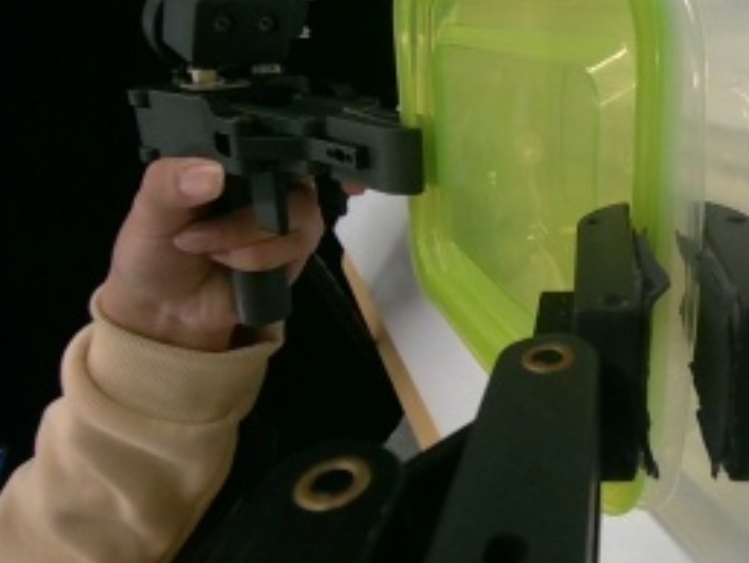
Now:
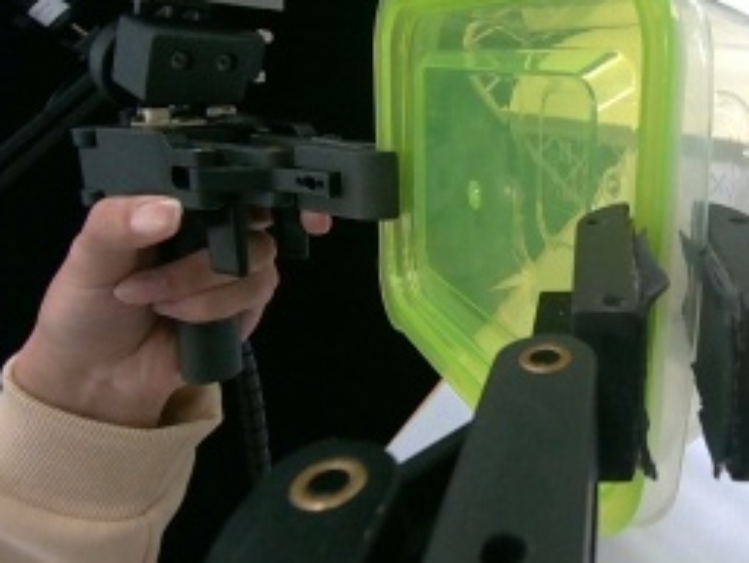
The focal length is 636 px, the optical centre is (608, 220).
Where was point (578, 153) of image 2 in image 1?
moved
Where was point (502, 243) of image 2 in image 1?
moved
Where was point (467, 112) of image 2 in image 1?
moved
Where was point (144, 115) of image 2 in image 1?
moved
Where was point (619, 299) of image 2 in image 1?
on the gripper
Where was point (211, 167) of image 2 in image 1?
moved
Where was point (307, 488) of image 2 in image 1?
on the gripper
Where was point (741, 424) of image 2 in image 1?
on the gripper
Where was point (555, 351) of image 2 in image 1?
on the gripper
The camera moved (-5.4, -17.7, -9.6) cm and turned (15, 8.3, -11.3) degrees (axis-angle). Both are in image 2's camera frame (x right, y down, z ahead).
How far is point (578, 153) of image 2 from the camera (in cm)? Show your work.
In image 1: it moved, so can't triangulate
Depth ≈ 17.2 cm
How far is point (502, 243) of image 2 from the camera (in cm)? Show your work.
In image 1: it moved, so can't triangulate
Depth ≈ 19.9 cm
